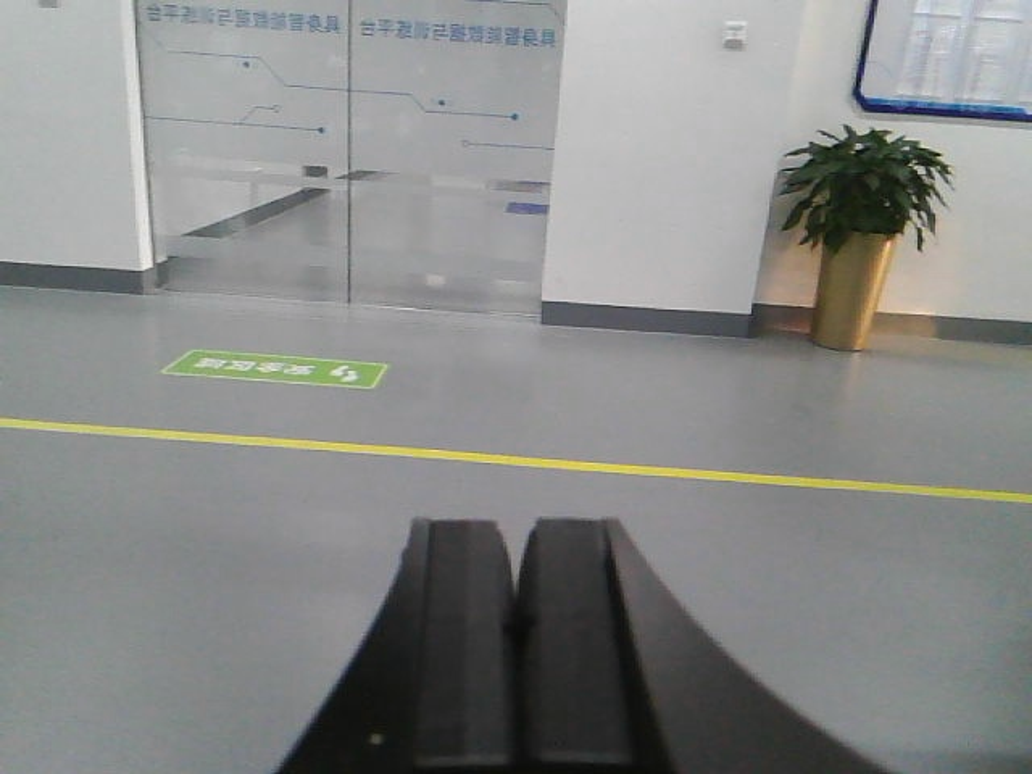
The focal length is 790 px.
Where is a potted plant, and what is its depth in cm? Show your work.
Location: (865, 186)
Edges: (812, 337), (881, 131)
Span in pixels = sqrt((881 - 812)**2 + (337 - 131)**2) = 217 px
Physical span ~ 92.0 cm
Distance from the camera = focal length * physical span / span in pixels = 790 * 92.0 / 217 = 334.9 cm
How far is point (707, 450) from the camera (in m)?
2.430
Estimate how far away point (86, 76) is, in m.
3.465
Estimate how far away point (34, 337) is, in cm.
310.5
